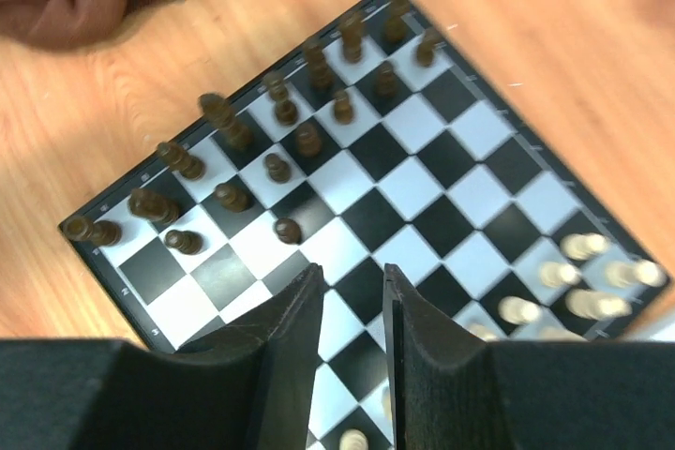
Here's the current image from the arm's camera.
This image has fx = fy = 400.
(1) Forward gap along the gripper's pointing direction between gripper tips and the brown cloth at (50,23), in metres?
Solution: 0.192
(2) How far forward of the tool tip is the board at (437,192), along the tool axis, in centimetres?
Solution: 10.3
